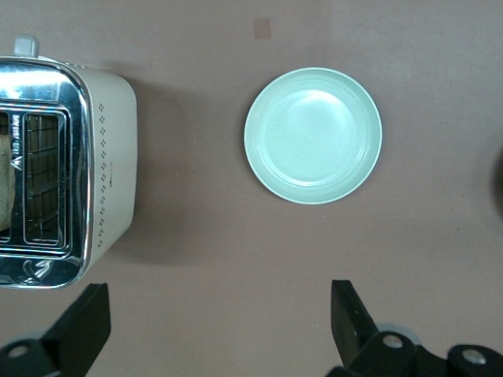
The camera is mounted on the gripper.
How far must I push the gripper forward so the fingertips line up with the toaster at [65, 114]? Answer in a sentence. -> Looking down the gripper's axis, the fingertips are behind the toaster by 0.225 meters.
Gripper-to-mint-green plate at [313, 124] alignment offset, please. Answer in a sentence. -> The sideways and vertical offset from the gripper's axis to the mint-green plate is 0.109 meters right and 0.063 meters up.
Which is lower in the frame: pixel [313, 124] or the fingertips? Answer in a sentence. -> The fingertips are lower in the frame.
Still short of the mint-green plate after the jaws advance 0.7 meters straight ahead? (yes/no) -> no
